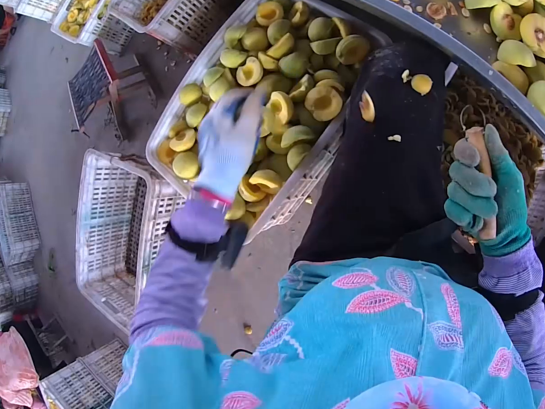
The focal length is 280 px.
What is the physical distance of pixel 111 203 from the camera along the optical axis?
849 millimetres

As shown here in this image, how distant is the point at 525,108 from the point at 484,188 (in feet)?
0.53

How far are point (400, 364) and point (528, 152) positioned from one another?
59.7cm

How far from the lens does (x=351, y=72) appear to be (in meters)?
0.49

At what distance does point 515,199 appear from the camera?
0.642 ft

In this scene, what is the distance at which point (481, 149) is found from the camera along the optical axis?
21.5 centimetres

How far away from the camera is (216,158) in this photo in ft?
1.01

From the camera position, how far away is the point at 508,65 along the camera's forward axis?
0.24 m

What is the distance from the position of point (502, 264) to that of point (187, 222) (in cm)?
35.4

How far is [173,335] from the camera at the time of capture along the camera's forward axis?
0.23 meters

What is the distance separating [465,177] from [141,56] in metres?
1.13

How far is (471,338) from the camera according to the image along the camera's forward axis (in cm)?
17.4

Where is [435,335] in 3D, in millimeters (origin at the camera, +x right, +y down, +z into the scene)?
(129, 105, 176)

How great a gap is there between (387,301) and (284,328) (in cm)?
9.3

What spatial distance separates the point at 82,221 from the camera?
74.4 cm

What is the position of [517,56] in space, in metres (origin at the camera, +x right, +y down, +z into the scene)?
(0.331, -0.213, 0.227)

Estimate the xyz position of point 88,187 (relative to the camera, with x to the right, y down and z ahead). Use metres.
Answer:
(-0.581, -0.056, 0.731)

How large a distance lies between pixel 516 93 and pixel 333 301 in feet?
1.12
